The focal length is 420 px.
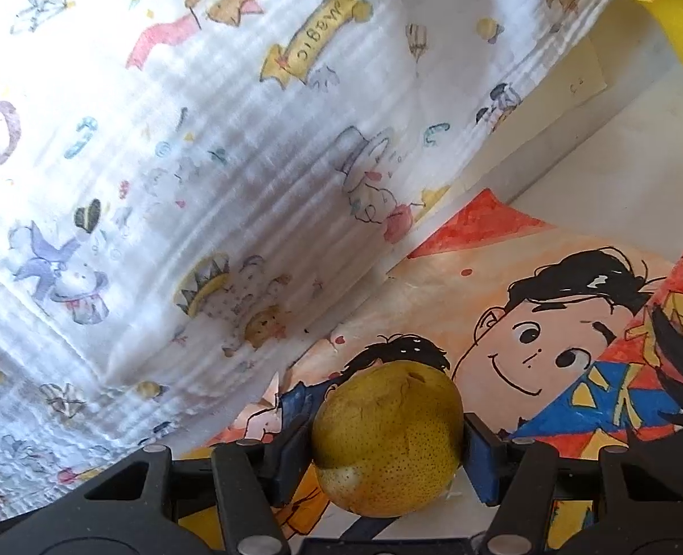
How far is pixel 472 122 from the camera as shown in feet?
0.81

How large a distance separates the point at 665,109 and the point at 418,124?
0.716ft

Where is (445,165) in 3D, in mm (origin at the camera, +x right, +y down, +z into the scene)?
(62, -70, 251)

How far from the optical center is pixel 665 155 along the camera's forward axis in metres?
0.22

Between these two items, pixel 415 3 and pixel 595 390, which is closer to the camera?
pixel 595 390

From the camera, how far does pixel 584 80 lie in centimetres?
27.7

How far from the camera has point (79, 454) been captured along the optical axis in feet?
0.83

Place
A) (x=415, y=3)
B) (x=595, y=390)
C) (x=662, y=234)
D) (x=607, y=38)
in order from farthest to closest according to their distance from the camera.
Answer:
(x=607, y=38), (x=415, y=3), (x=662, y=234), (x=595, y=390)

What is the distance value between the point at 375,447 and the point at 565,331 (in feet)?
0.40

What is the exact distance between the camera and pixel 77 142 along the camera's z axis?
175 millimetres

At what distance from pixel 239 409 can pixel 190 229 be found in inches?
5.67

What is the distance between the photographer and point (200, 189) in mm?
204

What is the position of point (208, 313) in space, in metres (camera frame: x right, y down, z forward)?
(-0.075, 0.019, 0.231)

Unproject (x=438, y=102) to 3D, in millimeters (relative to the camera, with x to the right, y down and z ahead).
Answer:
(55, -106, 235)

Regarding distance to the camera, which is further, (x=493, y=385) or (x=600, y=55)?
(x=600, y=55)

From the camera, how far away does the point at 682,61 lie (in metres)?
0.22

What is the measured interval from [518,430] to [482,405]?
27mm

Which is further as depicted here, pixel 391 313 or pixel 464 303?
pixel 391 313

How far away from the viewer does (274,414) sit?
271 mm

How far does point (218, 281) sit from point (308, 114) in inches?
3.92

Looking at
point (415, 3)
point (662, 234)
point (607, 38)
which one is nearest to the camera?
point (662, 234)

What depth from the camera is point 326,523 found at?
18.0 cm

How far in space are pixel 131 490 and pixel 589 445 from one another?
0.15 metres
